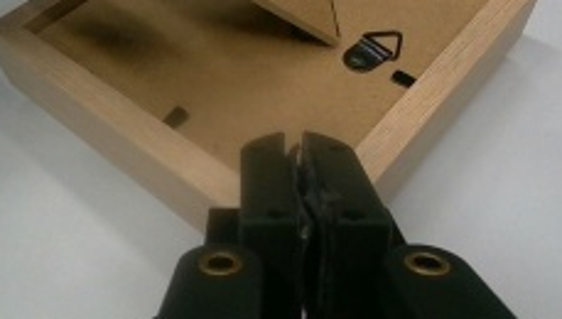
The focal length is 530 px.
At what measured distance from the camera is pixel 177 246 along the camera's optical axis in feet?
0.47

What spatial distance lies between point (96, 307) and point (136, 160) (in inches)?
1.54

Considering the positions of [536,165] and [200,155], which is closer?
[200,155]

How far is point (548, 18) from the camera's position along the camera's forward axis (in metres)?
0.20

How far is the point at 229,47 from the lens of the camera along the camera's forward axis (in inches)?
5.89

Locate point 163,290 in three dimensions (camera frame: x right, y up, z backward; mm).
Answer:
(-30, -34, -135)

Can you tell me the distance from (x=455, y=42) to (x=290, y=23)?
0.143 feet

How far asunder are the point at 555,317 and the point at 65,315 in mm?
120

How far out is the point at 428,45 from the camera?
0.15 metres

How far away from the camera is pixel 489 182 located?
0.15 m

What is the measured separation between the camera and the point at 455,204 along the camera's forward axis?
0.15 metres

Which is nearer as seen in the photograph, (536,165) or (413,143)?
(413,143)

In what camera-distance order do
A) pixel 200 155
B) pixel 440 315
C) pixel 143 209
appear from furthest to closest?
pixel 143 209, pixel 200 155, pixel 440 315

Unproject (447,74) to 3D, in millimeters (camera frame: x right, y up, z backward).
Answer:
(42, 21, -138)

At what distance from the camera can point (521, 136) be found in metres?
0.17

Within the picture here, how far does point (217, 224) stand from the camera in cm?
8.7

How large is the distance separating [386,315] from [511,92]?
12.7cm

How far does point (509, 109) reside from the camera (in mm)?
171

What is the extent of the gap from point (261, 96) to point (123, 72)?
0.130 ft

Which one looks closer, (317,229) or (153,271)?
(317,229)

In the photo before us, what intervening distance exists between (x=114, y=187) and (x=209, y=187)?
47mm

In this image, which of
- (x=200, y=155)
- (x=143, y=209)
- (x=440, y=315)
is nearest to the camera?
(x=440, y=315)

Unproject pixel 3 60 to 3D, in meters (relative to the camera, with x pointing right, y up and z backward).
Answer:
(-0.087, 0.031, -0.160)
